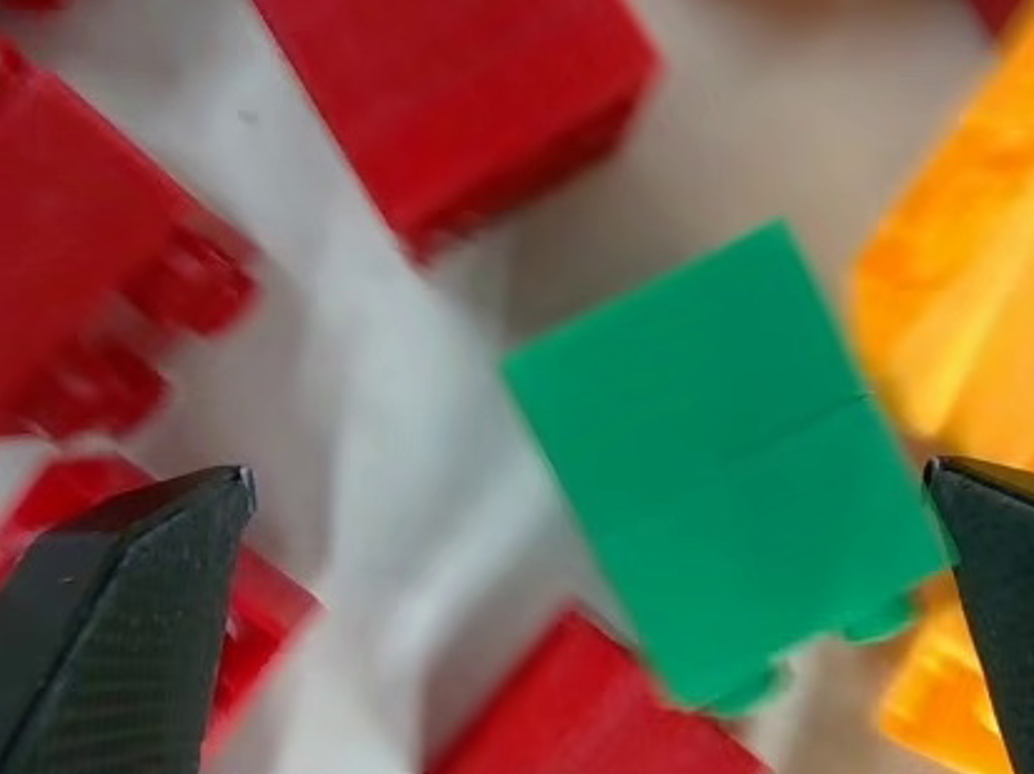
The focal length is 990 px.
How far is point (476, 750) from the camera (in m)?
0.11
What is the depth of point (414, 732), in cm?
12.0
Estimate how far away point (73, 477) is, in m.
0.10
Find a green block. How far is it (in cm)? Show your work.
Pixel: (727, 462)
Edges: (641, 289), (814, 634)
Span in the image = √((814 − 641)² + (634 − 289)²) = 386 px
True span ≈ 3.6 cm
Depth = focal length × true span ÷ span in the image = 990 × 3.6 ÷ 386 = 9.2 cm
